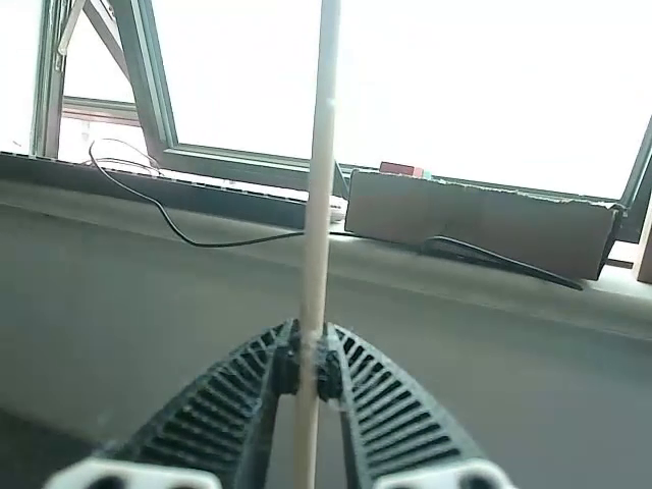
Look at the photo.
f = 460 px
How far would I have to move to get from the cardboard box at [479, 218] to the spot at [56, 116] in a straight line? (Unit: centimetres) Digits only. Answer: 61.0
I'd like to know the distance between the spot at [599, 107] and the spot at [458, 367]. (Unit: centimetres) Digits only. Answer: 50.9
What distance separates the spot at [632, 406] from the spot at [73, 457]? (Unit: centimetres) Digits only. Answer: 52.9
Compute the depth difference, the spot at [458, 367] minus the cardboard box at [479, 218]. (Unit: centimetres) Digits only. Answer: 5.2
